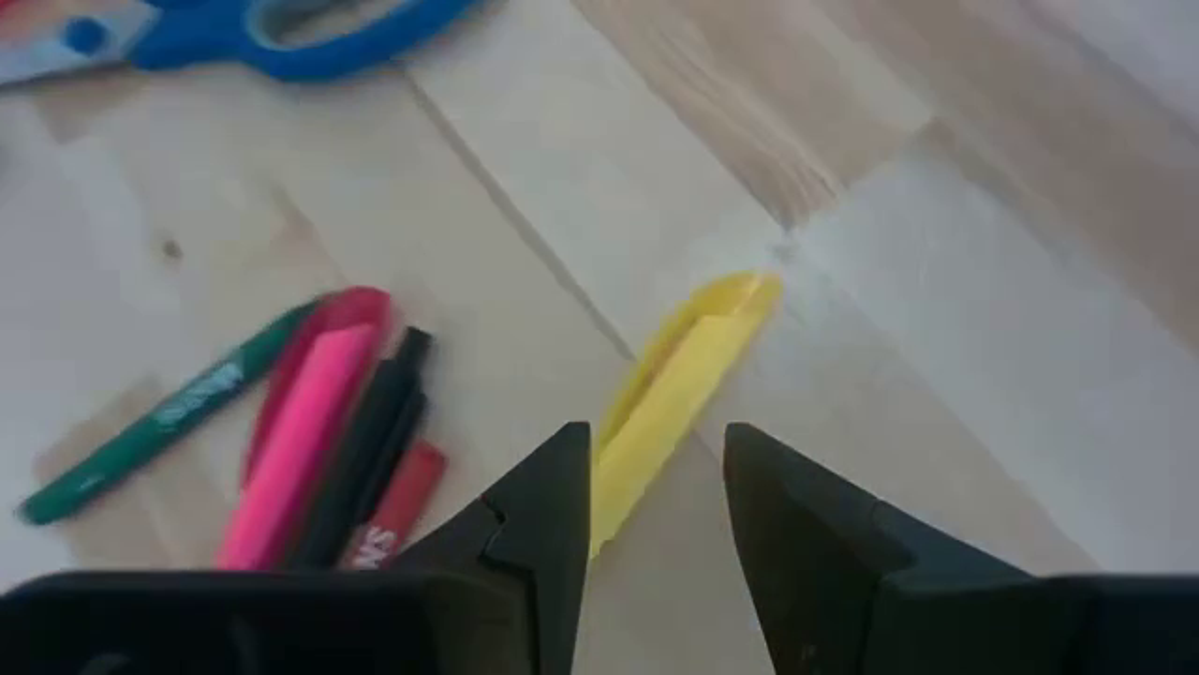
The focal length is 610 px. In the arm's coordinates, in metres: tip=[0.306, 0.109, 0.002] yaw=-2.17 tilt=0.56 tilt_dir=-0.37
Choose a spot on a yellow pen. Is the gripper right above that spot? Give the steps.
Yellow pen: at (660, 405)
Spot straight below the gripper: (663, 446)
Error right in the picture ≈ -0.001 m
Error up in the picture ≈ 0.009 m
Picture right, in the arm's axes = (cos(yaw), sin(yaw)) = (cos(-2.17), sin(-2.17)) = (-0.564, -0.826)
Picture up, in the arm's axes = (-sin(yaw), cos(yaw)) = (0.826, -0.564)
Move = error right * picture right + error up * picture up = -0.001 * (-0.564, -0.826) + 0.009 * (0.826, -0.564) = (0.008, -0.004) m
Goal = tip + move = (0.306, 0.109) + (0.008, -0.004) = (0.314, 0.105) m
Length of the move = sqrt(0.008^2 + (-0.004)^2) = 0.009 m
Lined up (within 0.02 m)? 0.009 < 0.02, so yes
